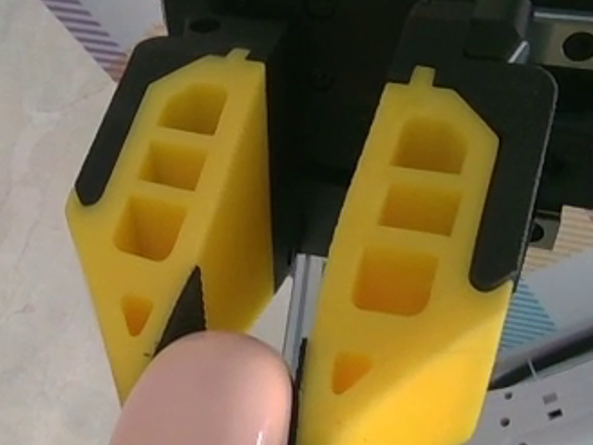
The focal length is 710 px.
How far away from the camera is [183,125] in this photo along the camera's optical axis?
128mm

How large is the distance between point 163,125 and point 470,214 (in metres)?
0.053

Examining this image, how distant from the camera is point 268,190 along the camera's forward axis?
0.457ft

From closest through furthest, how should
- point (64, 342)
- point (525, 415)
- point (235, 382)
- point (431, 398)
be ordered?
point (235, 382) → point (431, 398) → point (64, 342) → point (525, 415)

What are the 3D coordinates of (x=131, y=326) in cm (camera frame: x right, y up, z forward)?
(-2.5, -1.5, 10.3)

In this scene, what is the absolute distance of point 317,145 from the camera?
16.0 centimetres

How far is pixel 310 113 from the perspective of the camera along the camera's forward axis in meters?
0.155

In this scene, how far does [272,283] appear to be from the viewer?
0.507 ft

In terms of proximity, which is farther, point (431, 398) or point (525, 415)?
point (525, 415)

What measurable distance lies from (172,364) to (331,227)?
0.307 feet

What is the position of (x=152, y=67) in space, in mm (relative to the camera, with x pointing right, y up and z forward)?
(-26, 28, 128)

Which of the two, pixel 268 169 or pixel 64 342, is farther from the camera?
pixel 64 342

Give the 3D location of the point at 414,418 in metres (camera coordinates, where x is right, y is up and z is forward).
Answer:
(0.017, -0.028, 0.102)

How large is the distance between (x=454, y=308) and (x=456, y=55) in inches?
1.76

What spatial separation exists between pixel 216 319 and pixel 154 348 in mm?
22

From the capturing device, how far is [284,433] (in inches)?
3.37

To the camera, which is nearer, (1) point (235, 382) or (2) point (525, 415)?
(1) point (235, 382)

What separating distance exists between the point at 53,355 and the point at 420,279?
0.347 m

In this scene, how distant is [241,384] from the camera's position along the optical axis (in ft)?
0.266

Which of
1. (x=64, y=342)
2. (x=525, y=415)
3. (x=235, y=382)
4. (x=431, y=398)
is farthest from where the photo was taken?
(x=525, y=415)

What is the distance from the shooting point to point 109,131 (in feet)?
0.396

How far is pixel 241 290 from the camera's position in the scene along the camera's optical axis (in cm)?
13.2

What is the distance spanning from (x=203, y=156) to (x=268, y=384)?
0.047 m
